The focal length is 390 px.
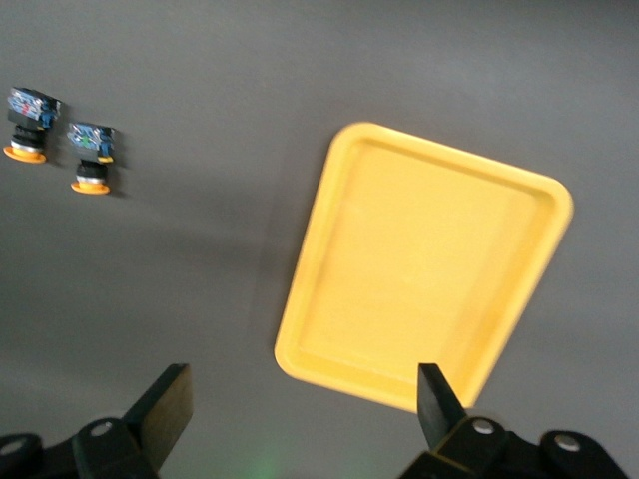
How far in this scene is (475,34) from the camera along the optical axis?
1.271 feet

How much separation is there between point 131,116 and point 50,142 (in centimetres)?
11.3

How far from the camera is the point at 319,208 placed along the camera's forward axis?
0.432 m

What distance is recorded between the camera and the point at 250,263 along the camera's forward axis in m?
0.494

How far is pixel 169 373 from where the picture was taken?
0.455 feet

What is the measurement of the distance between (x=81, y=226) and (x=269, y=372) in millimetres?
319

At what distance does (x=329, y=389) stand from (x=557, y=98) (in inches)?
17.88

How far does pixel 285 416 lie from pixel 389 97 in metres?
0.462

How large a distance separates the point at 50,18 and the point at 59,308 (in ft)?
1.216

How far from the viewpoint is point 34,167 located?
0.479 m

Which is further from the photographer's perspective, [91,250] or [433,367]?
[91,250]

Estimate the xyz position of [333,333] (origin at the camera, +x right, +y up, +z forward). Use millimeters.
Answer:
(16, -123, 513)

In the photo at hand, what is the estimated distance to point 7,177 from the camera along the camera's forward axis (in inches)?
19.16

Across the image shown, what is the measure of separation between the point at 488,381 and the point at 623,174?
0.301 meters

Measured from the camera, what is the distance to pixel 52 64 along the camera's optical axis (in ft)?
1.431

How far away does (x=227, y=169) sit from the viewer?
1.497 feet

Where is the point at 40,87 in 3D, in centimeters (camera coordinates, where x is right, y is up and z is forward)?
(-32.9, 17.9, 44.6)

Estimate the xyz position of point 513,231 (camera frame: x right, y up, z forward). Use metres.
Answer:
(0.223, 0.012, 0.447)

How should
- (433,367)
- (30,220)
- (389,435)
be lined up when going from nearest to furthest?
(433,367) < (30,220) < (389,435)

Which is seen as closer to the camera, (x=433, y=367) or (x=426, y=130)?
(x=433, y=367)

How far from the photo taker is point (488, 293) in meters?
0.475

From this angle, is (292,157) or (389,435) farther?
(389,435)

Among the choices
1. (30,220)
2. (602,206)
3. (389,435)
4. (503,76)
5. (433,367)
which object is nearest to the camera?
(433,367)
